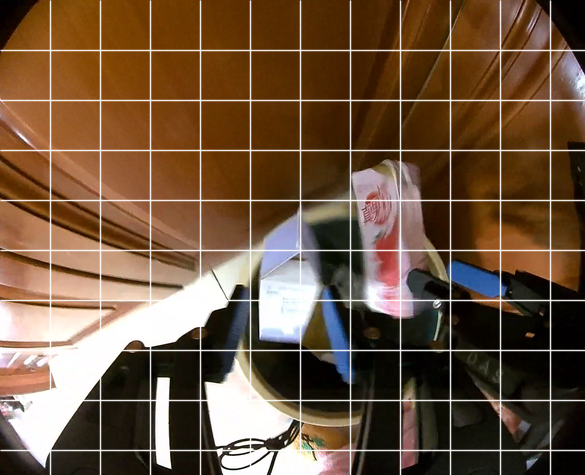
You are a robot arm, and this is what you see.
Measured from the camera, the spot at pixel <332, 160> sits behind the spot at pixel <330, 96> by 5.3 inches.
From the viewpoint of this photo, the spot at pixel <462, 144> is 7.5 inches away.
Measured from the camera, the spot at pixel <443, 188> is 10.1 inches away.
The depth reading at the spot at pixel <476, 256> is 9.0 inches.
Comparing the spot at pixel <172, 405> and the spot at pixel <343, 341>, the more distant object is the spot at pixel <343, 341>.
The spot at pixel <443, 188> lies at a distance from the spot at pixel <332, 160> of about 6.5 inches.
